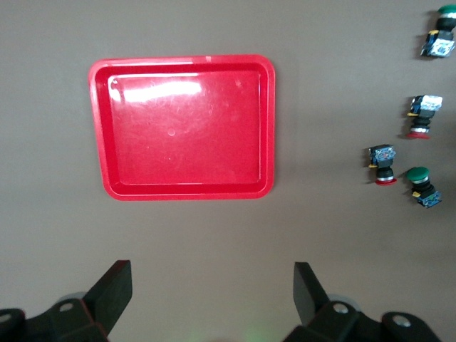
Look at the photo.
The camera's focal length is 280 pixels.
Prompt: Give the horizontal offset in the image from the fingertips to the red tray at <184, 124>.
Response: 8.0 cm to the left

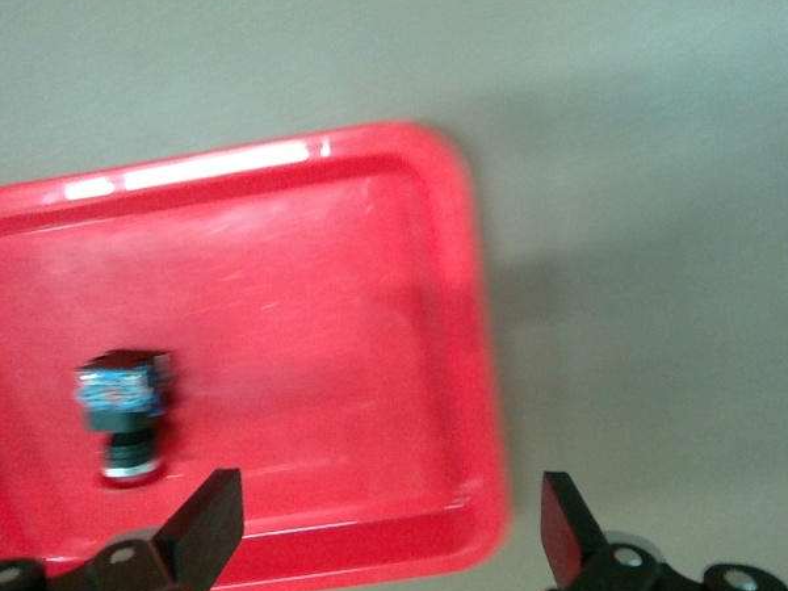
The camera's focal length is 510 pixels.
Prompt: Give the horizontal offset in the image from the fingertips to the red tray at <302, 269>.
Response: 5.7 cm to the left

